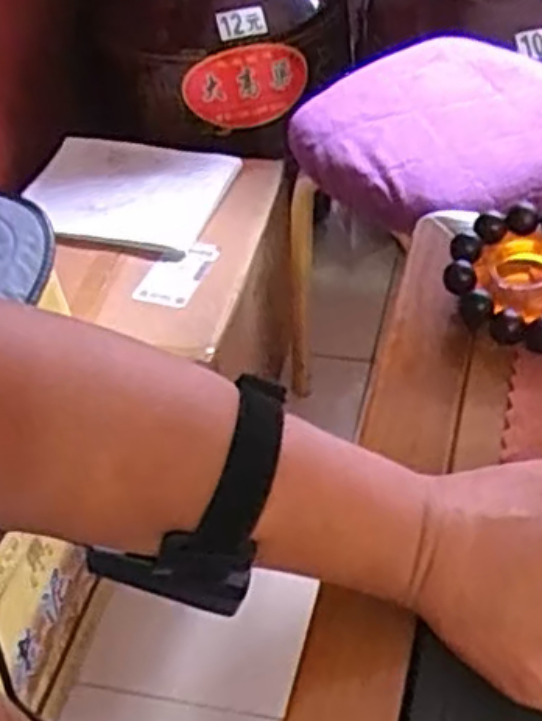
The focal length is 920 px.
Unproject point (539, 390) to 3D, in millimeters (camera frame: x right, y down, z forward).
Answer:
(141, 16, 472)

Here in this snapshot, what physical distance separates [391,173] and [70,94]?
574 millimetres

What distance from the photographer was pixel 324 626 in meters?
0.395

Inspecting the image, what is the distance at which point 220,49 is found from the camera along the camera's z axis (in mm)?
1300

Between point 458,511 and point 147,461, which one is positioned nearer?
point 147,461

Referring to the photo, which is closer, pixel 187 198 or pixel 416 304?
pixel 416 304

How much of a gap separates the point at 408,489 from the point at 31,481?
0.156 m

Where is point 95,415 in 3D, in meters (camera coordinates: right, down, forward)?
(-0.057, 0.018, 0.303)

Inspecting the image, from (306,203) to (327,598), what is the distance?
31.67 inches

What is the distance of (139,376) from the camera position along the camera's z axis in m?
0.323

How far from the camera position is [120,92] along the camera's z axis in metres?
1.385

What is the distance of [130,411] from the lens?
0.314 metres

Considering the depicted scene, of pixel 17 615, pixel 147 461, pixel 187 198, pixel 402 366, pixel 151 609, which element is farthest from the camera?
pixel 187 198

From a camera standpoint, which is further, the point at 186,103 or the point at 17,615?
the point at 186,103

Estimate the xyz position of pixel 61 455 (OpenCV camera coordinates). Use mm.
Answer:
(-67, 31, 300)

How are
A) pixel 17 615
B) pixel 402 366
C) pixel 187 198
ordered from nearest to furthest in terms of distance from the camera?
pixel 402 366 → pixel 17 615 → pixel 187 198

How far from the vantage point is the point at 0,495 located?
0.305 m

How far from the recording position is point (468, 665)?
0.363 m

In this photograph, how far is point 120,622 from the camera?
1184 millimetres

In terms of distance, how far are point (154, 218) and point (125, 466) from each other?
1.054 metres

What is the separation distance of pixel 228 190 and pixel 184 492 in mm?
1027

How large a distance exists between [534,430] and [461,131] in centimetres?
62.5
